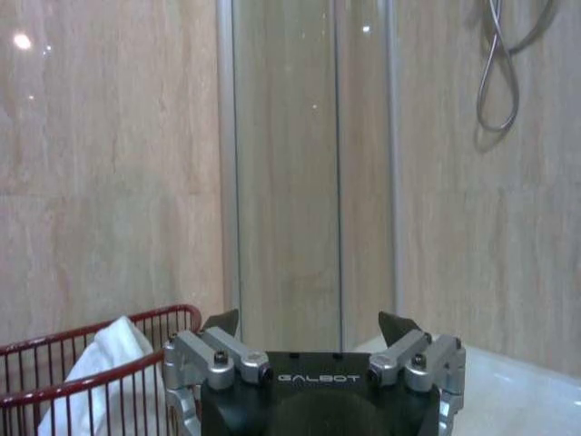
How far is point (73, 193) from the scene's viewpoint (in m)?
0.592

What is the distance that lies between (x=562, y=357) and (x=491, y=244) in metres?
0.320

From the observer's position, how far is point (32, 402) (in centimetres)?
37.3

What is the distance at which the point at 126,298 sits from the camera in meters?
0.648

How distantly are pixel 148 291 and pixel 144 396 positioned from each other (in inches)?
10.11

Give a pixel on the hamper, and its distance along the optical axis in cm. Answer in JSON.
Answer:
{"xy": [86, 364], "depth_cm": 51.2}

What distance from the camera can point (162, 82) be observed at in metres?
0.705

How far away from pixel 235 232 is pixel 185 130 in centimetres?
23.0

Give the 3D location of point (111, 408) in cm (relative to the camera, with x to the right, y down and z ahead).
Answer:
(-27.3, 20.7, 43.0)

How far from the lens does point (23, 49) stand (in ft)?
1.793

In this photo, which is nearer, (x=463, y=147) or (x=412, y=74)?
(x=463, y=147)

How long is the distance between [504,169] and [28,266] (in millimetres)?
1349

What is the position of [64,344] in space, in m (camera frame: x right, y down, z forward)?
(-0.444, 0.178, 0.559)

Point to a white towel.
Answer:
(109,364)

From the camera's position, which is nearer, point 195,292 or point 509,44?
point 195,292

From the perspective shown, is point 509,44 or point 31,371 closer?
point 31,371

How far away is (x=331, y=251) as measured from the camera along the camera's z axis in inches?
21.48

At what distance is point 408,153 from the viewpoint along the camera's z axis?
129.9cm

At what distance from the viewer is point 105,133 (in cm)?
62.8
